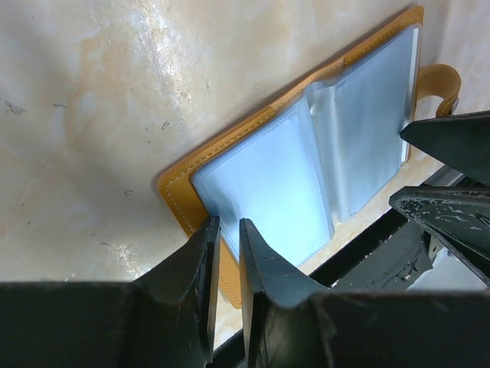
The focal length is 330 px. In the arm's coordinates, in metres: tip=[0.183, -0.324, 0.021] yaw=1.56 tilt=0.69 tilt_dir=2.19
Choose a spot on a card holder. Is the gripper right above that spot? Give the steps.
Card holder: at (439, 78)
Spot straight below the gripper: (225, 226)
Error right in the picture: about 0.139 m
Error up in the picture: about 0.055 m
Picture right, in the arm's axes = (cos(yaw), sin(yaw)) = (cos(1.56), sin(1.56)) = (0.011, 1.000)
Picture up, in the arm's axes = (-sin(yaw), cos(yaw)) = (-1.000, 0.011)
Move = error right * picture right + error up * picture up = 0.139 * (0.011, 1.000) + 0.055 * (-1.000, 0.011) = (-0.053, 0.140) m
Target = tip + move = (0.183, -0.324) + (-0.053, 0.140) = (0.130, -0.184) m
Length of the move = sqrt((-0.053)^2 + 0.140^2) = 0.150 m
Lined up (within 0.02 m)? 0.150 >= 0.02, so no
